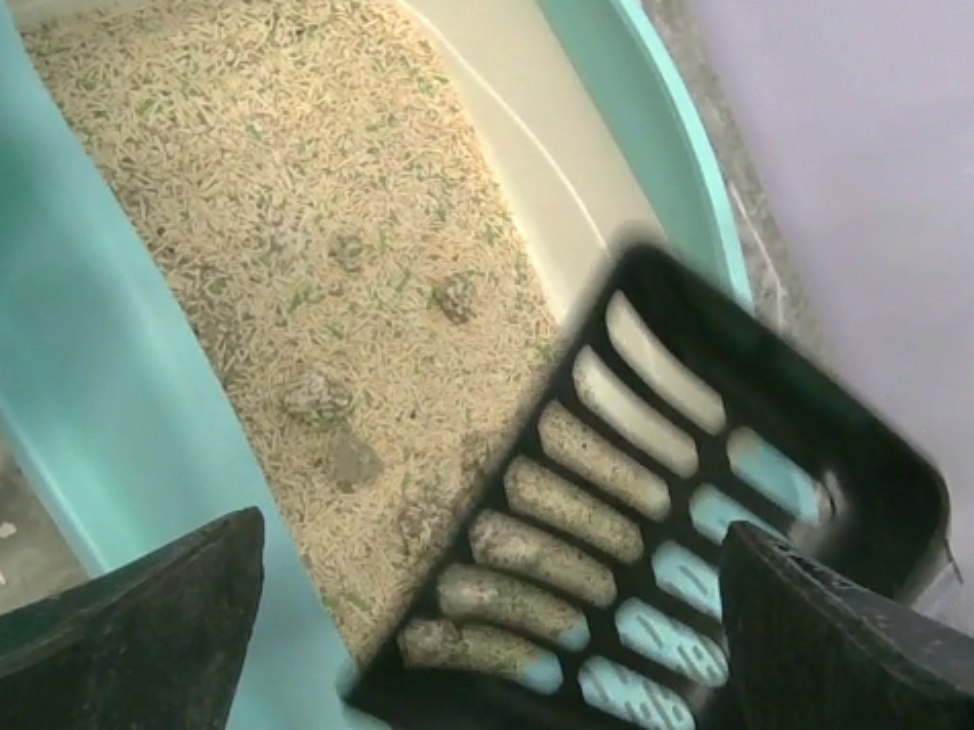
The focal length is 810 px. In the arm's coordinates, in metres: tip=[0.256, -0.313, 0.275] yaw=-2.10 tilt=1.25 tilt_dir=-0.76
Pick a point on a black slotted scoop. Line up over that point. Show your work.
Black slotted scoop: pixel (554, 653)
Where the gripper would land: (450, 542)
Offset right in the image ~ 0.032 m
Offset up in the image ~ -0.021 m
Image right, in the arm's axes = (cos(yaw), sin(yaw)) = (cos(-2.10), sin(-2.10)) = (-0.505, -0.863)
Image up, in the arm's axes = (-sin(yaw), cos(yaw)) = (0.863, -0.505)
Move = offset right * image right + offset up * image up = 0.032 * (-0.505, -0.863) + (-0.021) * (0.863, -0.505) = (-0.034, -0.017) m
Goal = tip + move = (0.256, -0.313) + (-0.034, -0.017) = (0.222, -0.330) m
Distance to move = sqrt((-0.034)**2 + (-0.017)**2) = 0.038 m
Lined up before the move (within 0.02 m)? 0.038 >= 0.02, so no
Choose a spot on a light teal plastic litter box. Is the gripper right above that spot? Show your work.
Light teal plastic litter box: pixel (66, 329)
Where the gripper would land: (450, 542)
Offset right in the image ~ -0.067 m
Offset up in the image ~ 0.071 m
Image right, in the arm's axes = (cos(yaw), sin(yaw)) = (cos(-2.10), sin(-2.10)) = (-0.505, -0.863)
Image up, in the arm's axes = (-sin(yaw), cos(yaw)) = (0.863, -0.505)
Move = offset right * image right + offset up * image up = -0.067 * (-0.505, -0.863) + 0.071 * (0.863, -0.505) = (0.095, 0.022) m
Goal = tip + move = (0.256, -0.313) + (0.095, 0.022) = (0.351, -0.291) m
Distance to move = sqrt(0.095**2 + 0.022**2) = 0.098 m
Lined up (within 0.02 m)? 0.098 >= 0.02, so no
